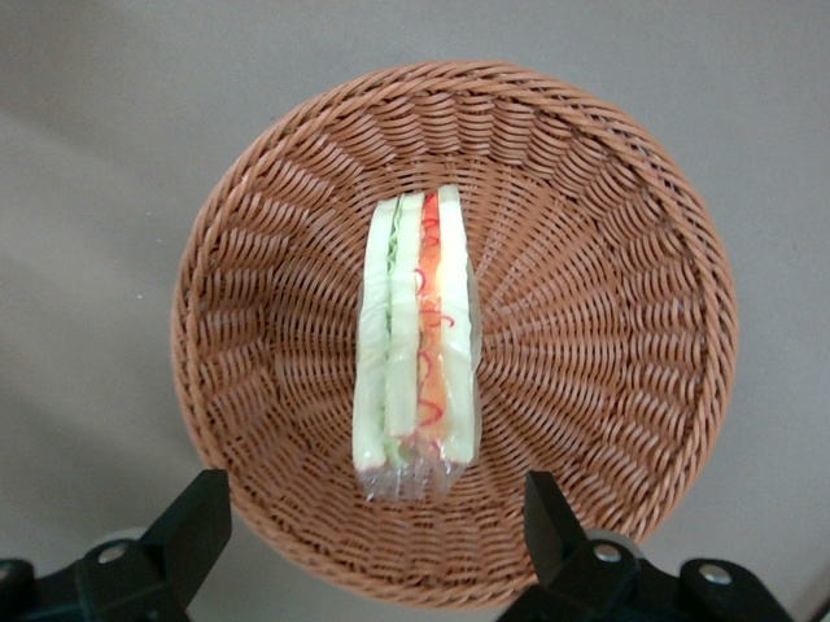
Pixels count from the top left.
In the direction the gripper is pointing, how far off is the basket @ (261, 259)?
(1) 14 centimeters (2) 7 centimeters
(1)
In the direction the gripper is pointing, how far off is the sandwich?
(1) 4 centimeters (2) 5 centimeters (3) 8 centimeters
(2)
Sideways move to line up with the sandwich, please. In centimetres, please.
1 centimeter right.
For a straight-on approach to the basket, what lateral and vertical repositioning does the gripper need first?
(1) 8 centimeters left; 6 centimeters down (2) 8 centimeters right; 6 centimeters up (3) 8 centimeters left; 6 centimeters up (4) 8 centimeters right; 6 centimeters down
(3)
In the end effector frame, what up/down move lines me up with the sandwich?
(1) 3 centimeters down (2) 3 centimeters up
(2)
